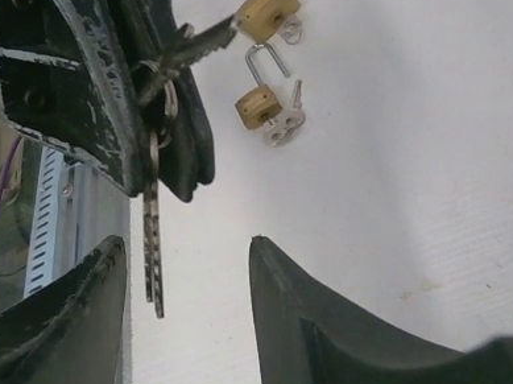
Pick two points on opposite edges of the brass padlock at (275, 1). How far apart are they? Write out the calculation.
Actual size ≈ 4.5 cm
Endpoints: (245, 1), (298, 1)
Size in the image = 298 - 245 = 53 px
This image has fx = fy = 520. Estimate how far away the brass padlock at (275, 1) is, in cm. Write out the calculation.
Depth = focal length · actual size / size in the image = 520 · 4.5 / 53 = 44.2 cm
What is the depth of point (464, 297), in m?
0.258
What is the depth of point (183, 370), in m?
0.332
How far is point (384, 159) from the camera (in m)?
0.319
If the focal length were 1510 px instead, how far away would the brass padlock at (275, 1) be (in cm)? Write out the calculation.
Depth = focal length · actual size / size in the image = 1510 · 4.5 / 53 = 128.2 cm
